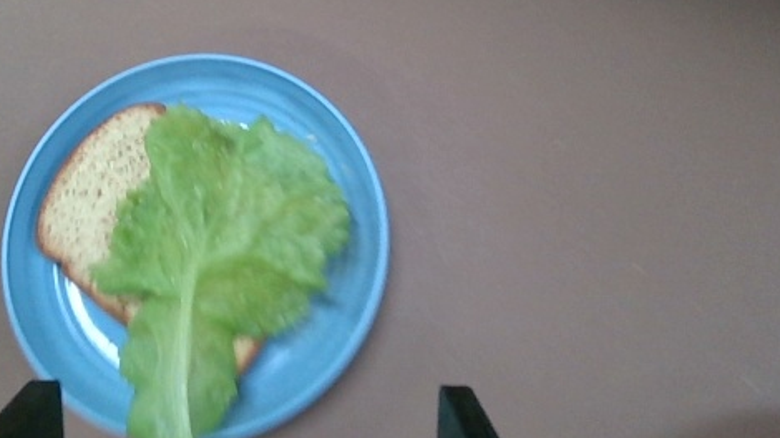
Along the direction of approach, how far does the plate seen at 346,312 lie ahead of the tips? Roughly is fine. 0.15 meters
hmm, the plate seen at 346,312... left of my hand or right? right
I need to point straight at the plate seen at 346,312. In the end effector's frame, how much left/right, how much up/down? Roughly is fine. right by 0.04 meters, then down by 0.03 meters
